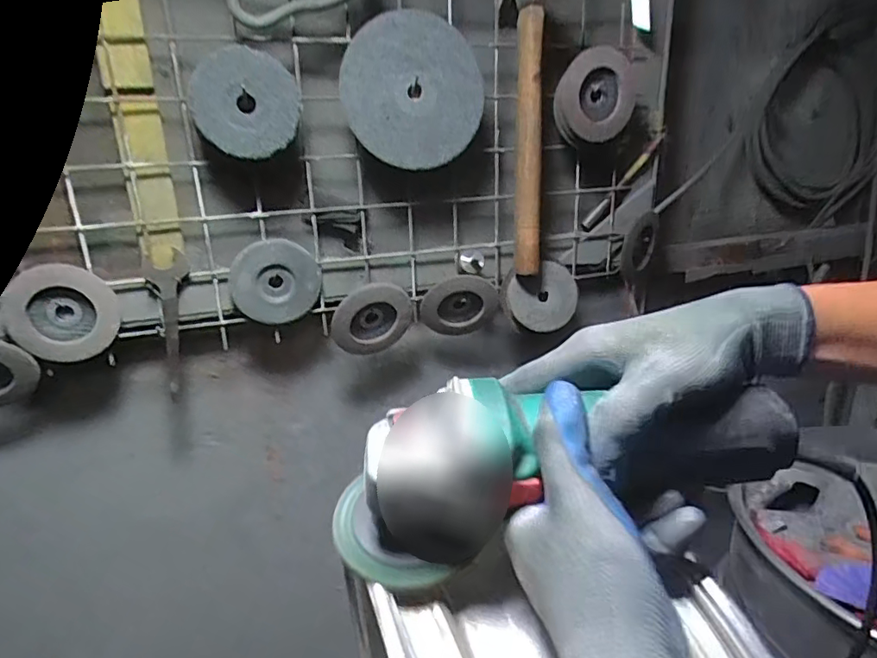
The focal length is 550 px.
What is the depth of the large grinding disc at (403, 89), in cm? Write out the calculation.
Edge pixels: (412, 9), (412, 171)
True size ≈ 16.9 cm
Apparent size = 171 − 9 = 162 px
Distance from the camera = focal length × true size ÷ apparent size = 550 × 16.9 ÷ 162 = 57.4 cm
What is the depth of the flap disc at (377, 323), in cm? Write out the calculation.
Edge pixels: (331, 320), (414, 319)
True size ≈ 9.5 cm
Apparent size = √((414 − 331)² + (320 − 319)²) = 83 px
Distance from the camera = focal length × true size ÷ apparent size = 550 × 9.5 ÷ 83 = 63.0 cm
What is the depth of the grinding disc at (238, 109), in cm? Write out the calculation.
Edge pixels: (244, 45), (244, 160)
True size ≈ 10.8 cm
Apparent size = 160 − 45 = 115 px
Distance from the camera = focal length × true size ÷ apparent size = 550 × 10.8 ÷ 115 = 51.7 cm
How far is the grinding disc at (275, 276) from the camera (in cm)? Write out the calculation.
Edge pixels: (228, 281), (322, 281)
True size ≈ 10.2 cm
Apparent size = 322 − 228 = 94 px
Distance from the camera = focal length × true size ÷ apparent size = 550 × 10.2 ÷ 94 = 59.7 cm
